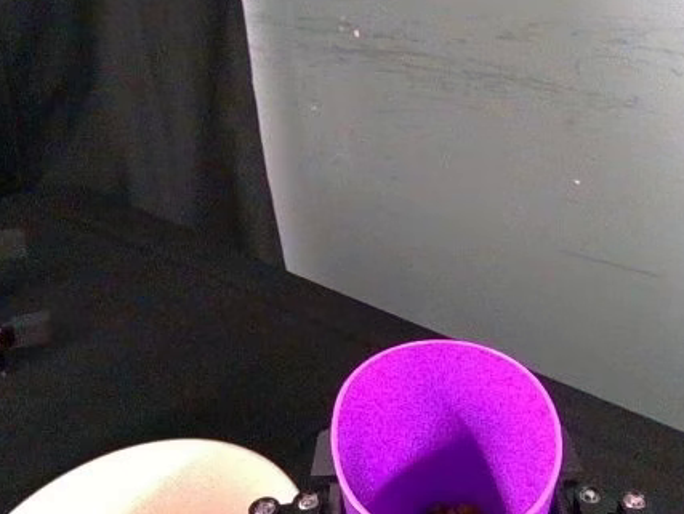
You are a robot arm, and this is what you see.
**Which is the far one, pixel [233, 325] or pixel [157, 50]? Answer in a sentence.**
It's pixel [157, 50].

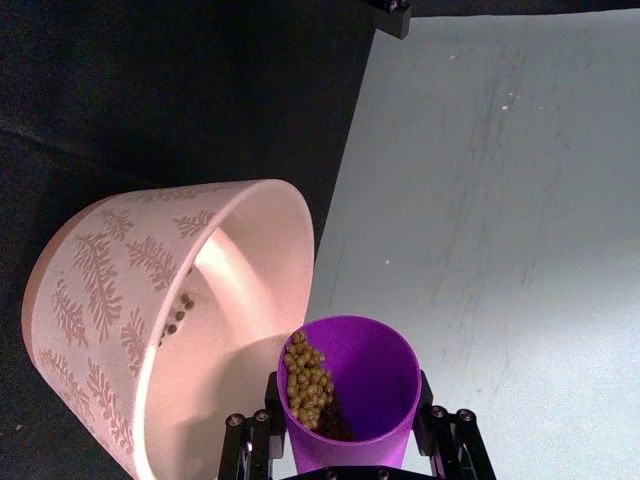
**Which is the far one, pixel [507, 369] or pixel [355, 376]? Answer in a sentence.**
It's pixel [507, 369].

